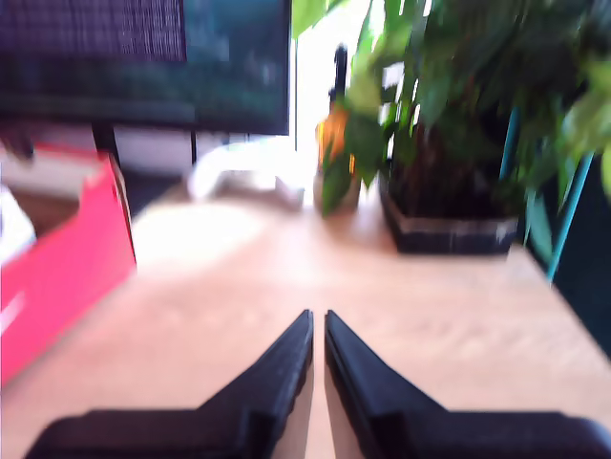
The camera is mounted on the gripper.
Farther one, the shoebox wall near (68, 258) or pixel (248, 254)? Pixel (248, 254)
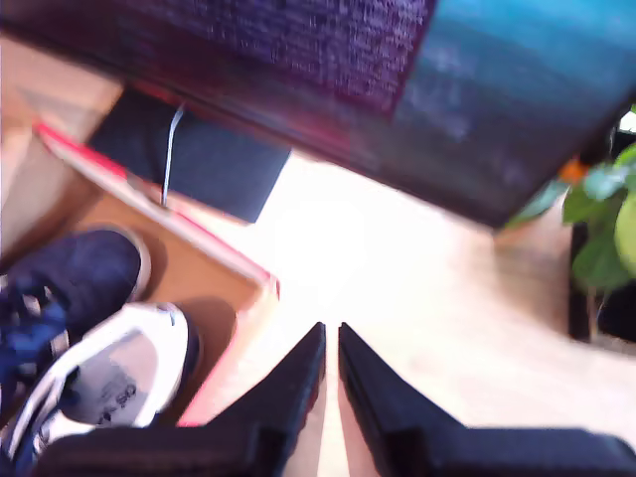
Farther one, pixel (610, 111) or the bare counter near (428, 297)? The bare counter near (428, 297)
